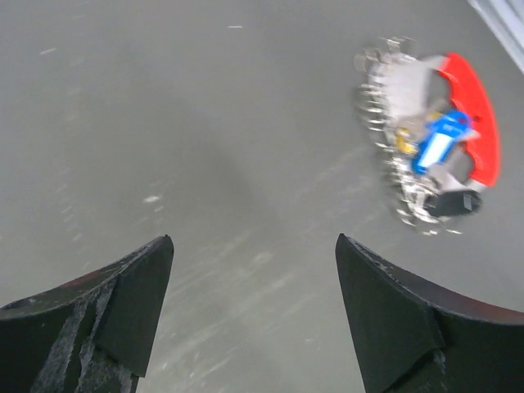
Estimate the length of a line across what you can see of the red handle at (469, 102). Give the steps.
Real size: about 12.0 cm
Edge pixels: (454, 53), (494, 184)
Size in pixels = sqrt((494 - 454)^2 + (184 - 53)^2) = 137 px
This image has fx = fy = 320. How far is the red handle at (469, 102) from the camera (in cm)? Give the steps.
Distance = focal length * real size / size in pixels = 320 * 12.0 / 137 = 28.0 cm
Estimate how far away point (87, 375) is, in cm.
7.7
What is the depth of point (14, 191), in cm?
30.4
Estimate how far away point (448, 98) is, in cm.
28.0
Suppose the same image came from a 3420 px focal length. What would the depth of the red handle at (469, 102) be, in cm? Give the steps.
Distance = focal length * real size / size in pixels = 3420 * 12.0 / 137 = 299.6 cm
